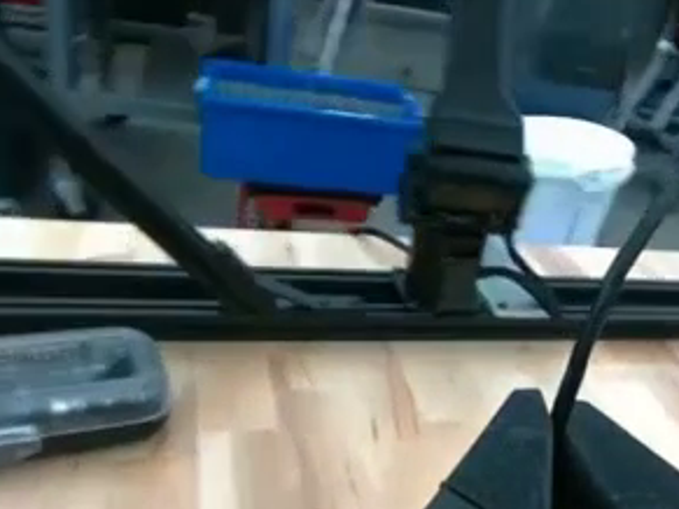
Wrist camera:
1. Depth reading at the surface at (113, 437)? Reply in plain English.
Its depth is about 41.1 cm.
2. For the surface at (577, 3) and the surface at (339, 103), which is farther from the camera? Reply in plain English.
Looks like the surface at (577, 3).
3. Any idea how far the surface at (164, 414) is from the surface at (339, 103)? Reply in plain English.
It's about 165.7 cm.
